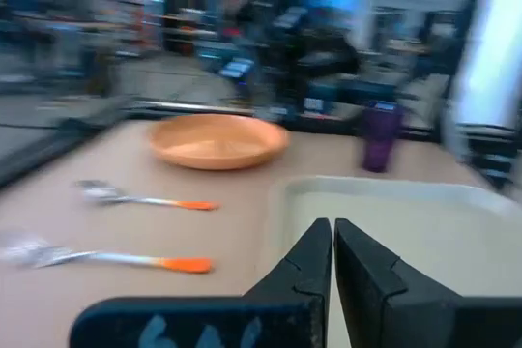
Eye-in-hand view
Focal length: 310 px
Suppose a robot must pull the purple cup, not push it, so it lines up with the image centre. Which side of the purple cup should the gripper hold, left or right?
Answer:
Left.
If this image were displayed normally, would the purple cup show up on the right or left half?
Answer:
Right.
